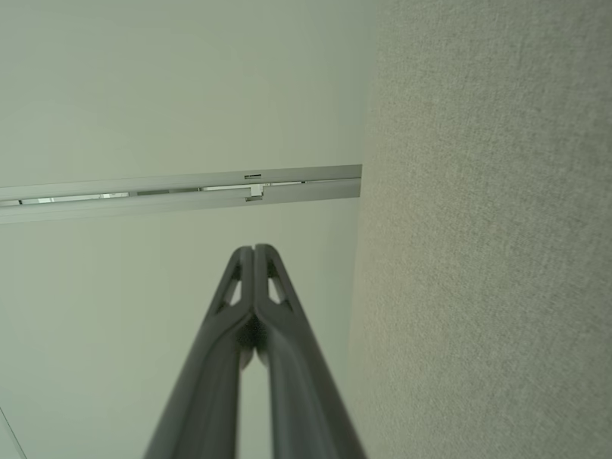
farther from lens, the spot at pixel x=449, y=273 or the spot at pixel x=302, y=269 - the spot at pixel x=302, y=269
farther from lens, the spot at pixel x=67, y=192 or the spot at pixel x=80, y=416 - the spot at pixel x=80, y=416
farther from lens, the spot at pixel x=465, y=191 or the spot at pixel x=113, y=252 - the spot at pixel x=113, y=252
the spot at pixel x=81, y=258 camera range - 0.73 m
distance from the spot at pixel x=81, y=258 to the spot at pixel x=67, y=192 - 0.15 m
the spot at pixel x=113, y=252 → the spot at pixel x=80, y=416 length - 0.51 m
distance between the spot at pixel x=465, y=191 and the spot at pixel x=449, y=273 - 0.05 m
